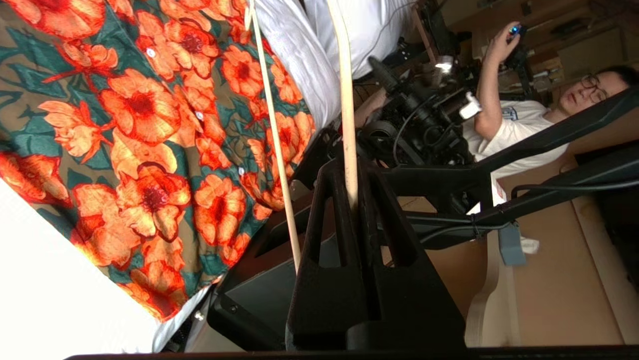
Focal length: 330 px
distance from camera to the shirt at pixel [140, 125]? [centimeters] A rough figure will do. 42 centimeters
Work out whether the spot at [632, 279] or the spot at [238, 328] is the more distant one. The spot at [632, 279]
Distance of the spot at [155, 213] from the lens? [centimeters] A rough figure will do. 41 centimeters
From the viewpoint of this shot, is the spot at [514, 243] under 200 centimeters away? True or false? True
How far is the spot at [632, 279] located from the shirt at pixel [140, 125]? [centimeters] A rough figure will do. 138 centimeters
